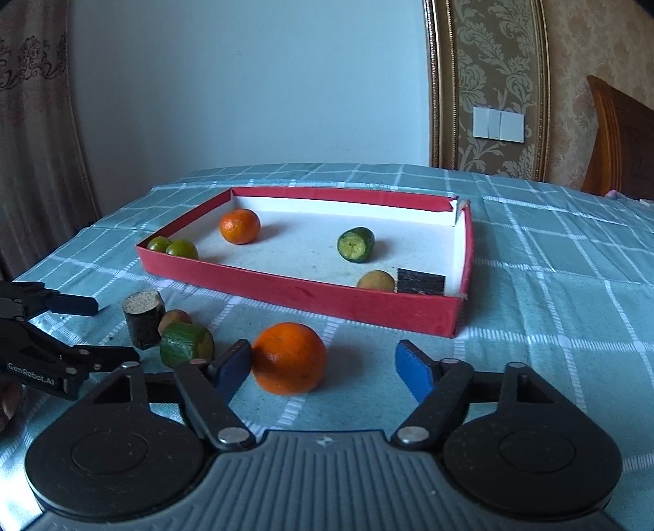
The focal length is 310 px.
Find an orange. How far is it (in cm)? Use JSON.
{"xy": [289, 354], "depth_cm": 15.4}
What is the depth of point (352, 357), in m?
0.19
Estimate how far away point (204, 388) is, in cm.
7.5
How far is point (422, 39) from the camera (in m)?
0.64
